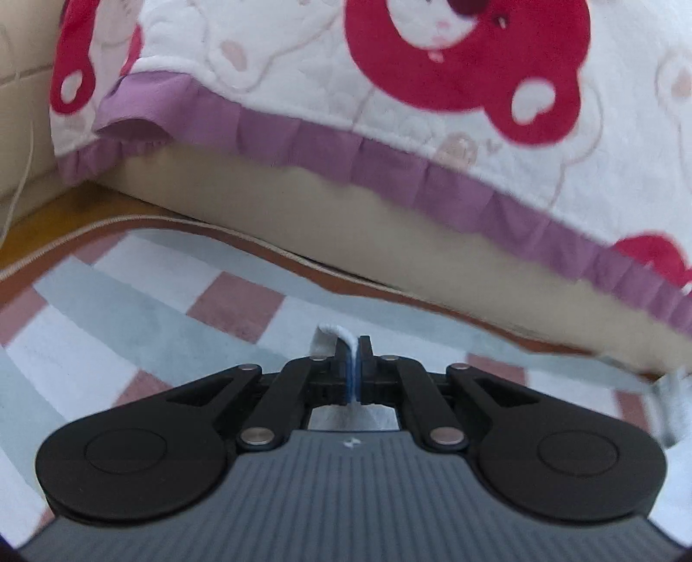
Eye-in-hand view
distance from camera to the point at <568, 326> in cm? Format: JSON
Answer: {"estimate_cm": 32.6}
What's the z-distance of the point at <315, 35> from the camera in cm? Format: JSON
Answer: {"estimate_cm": 22.0}
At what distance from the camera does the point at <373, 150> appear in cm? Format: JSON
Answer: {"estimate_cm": 27.9}
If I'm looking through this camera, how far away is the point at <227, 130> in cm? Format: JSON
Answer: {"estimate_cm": 27.2}
